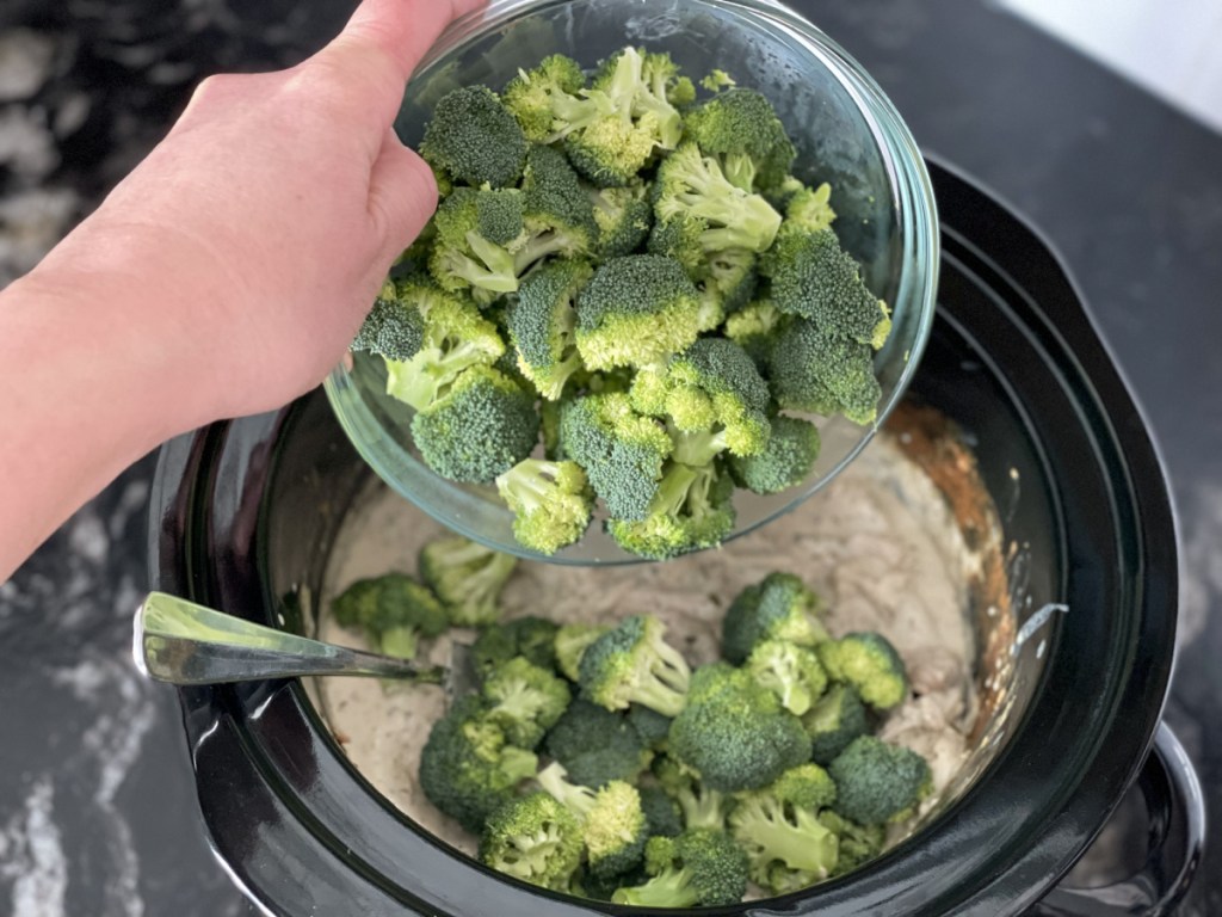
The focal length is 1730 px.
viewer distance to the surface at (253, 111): 556 mm
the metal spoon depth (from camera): 615 mm
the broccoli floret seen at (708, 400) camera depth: 630 mm
